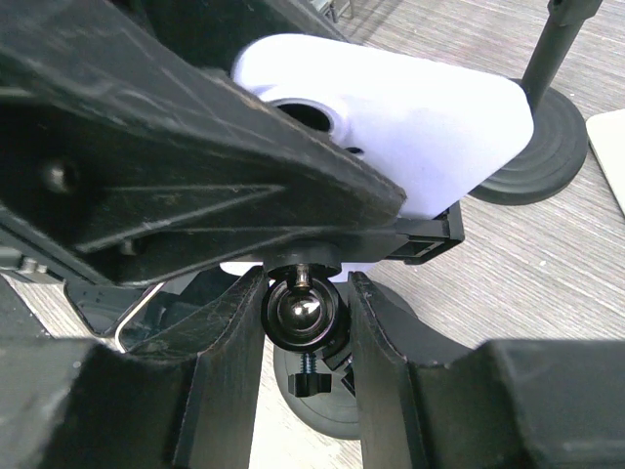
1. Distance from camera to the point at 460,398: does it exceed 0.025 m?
Yes.
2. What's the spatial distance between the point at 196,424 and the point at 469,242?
0.270 m.
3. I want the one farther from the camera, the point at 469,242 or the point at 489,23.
The point at 489,23.
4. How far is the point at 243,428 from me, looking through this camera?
0.096 m.
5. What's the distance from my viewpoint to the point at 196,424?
0.061 m.
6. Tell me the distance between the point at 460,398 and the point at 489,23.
0.409 m.
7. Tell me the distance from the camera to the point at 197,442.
0.065 m.
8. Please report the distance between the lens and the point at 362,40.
0.381 m.
